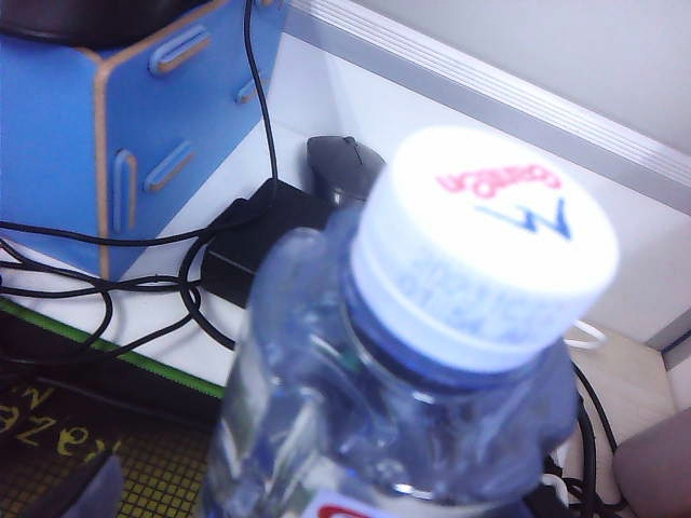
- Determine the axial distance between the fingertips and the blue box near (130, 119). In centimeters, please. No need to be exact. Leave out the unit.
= 13
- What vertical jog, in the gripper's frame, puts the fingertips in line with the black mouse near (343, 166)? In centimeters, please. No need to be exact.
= down by 4
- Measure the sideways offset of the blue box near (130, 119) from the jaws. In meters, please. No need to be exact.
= left by 0.08
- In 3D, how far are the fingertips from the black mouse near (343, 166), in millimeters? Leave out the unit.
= 264
